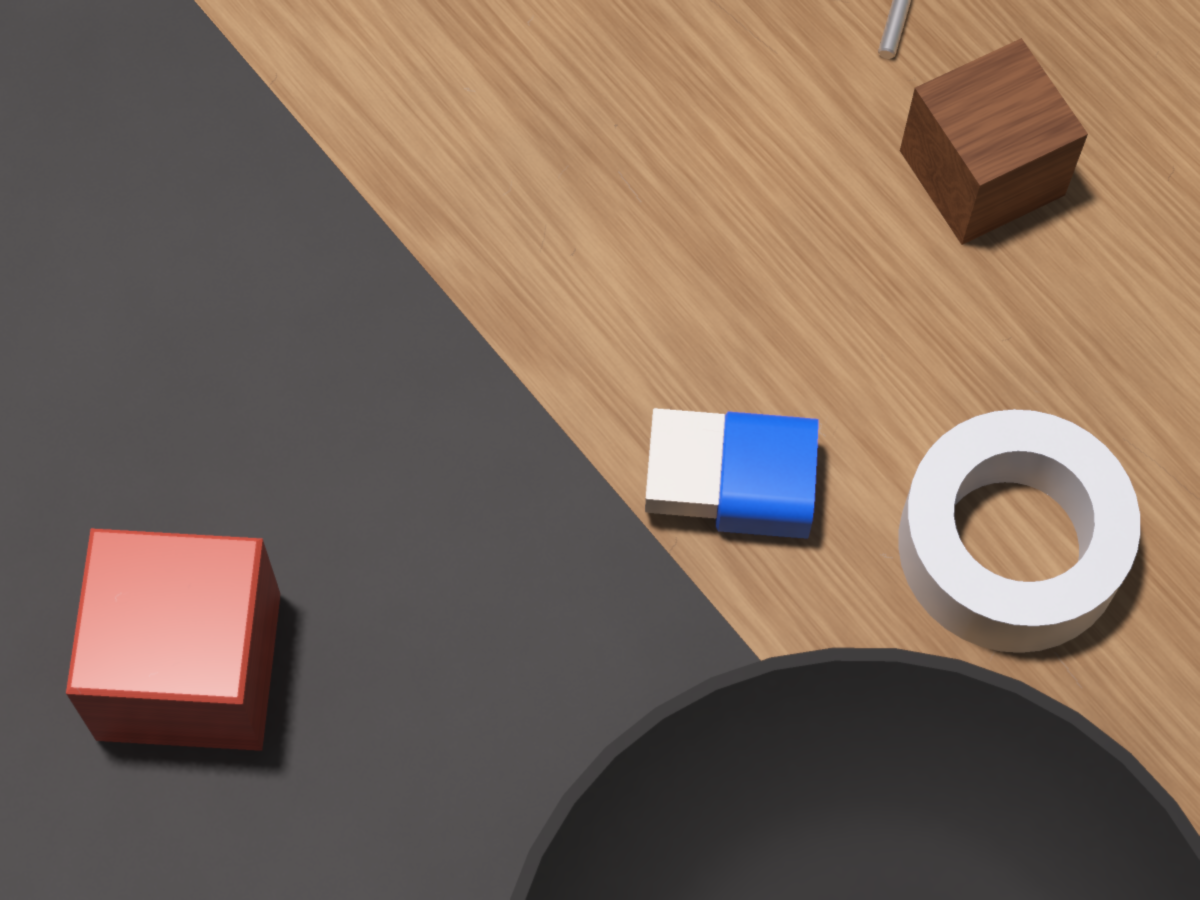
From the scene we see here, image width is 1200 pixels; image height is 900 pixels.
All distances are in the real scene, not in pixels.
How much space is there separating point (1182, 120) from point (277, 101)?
228mm

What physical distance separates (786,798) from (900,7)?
0.691ft

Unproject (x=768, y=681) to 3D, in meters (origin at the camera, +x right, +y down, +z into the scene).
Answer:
(0.036, 0.050, 0.532)

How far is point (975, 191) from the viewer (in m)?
0.582

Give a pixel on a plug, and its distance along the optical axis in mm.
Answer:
(734, 470), 563 mm

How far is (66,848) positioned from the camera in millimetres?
545

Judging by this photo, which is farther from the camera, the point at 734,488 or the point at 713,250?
the point at 713,250

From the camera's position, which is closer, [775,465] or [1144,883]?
[1144,883]

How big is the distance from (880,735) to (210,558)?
5.95 inches

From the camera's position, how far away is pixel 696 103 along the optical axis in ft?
2.036

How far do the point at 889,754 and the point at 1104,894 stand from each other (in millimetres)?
55

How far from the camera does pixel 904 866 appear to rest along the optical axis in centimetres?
54.0

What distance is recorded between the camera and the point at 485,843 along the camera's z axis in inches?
21.50

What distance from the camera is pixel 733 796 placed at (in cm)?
53.9

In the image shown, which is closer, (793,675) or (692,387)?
(793,675)

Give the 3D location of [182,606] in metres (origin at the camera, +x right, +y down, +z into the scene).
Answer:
(-0.089, 0.034, 0.527)

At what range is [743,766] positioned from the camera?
0.538m

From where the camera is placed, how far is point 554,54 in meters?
0.626

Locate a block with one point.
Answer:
(175, 639)
